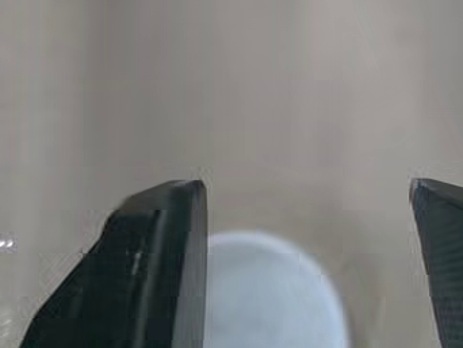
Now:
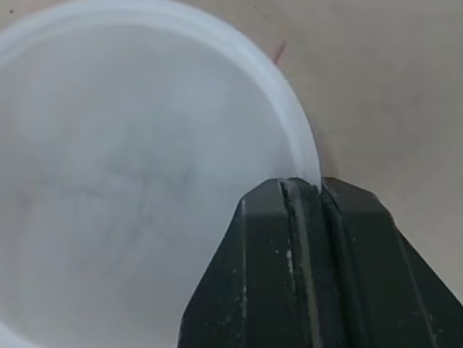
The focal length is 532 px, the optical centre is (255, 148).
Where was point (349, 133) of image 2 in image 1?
[391, 324]
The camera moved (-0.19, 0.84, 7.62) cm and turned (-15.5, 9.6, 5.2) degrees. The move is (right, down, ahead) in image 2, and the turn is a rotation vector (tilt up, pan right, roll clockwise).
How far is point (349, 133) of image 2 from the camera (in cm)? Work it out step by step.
Match in image 1: (391, 324)
Lens distortion: small
With the camera's turn undone = (391, 324) rotated by (15.5, -9.6, -5.2) degrees = (303, 163)
Shift in x = 303 - 349 = -46 px
Pixels from centre = 303 - 255 = 48 px
Depth = (focal length * move right - pixels from centre * move ahead) / shift = (532 * (-0.19) - 48 * 7.62) / (-46) = (-101.08 - 365.76) / (-46) = -466.84 / (-46) = 10.1 cm
